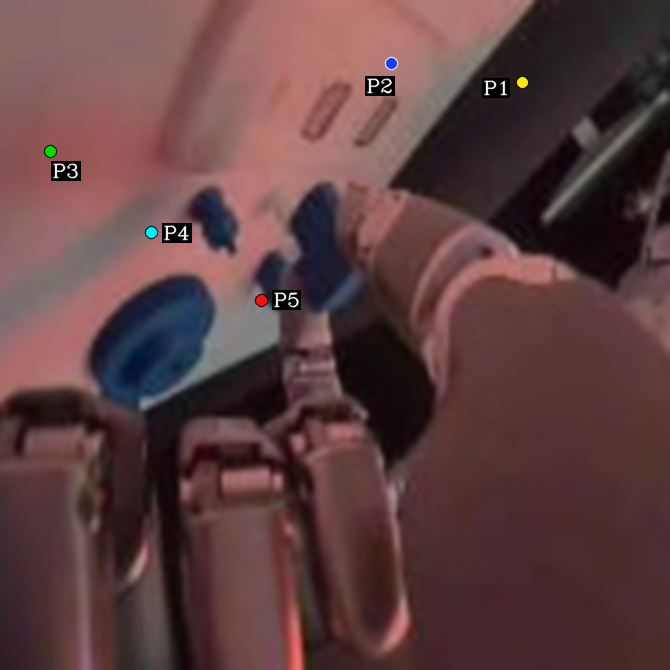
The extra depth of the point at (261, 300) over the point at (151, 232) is 12 centimeters.
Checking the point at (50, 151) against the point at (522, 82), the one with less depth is the point at (50, 151).
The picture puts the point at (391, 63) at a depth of 16 centimeters.
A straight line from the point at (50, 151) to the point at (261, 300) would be 18 centimeters long.
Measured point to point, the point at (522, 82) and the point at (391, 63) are 17 centimeters apart.
